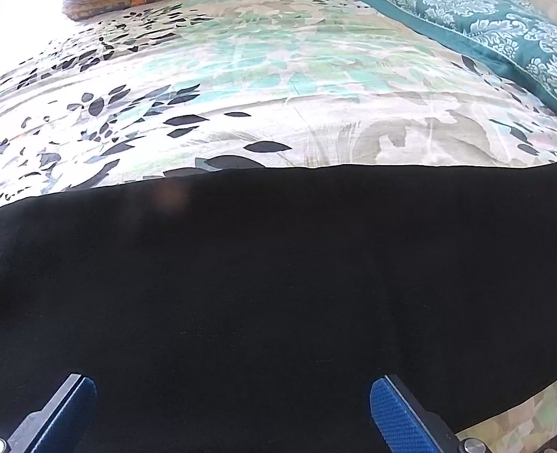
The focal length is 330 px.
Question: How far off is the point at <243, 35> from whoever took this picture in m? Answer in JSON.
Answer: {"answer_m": 0.462}

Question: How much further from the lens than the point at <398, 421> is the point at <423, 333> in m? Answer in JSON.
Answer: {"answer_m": 0.056}

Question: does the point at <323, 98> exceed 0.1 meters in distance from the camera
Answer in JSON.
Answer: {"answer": true}

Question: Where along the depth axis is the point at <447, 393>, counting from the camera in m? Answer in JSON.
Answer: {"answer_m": 0.120}

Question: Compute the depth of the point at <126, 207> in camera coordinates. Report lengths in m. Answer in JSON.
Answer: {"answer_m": 0.178}

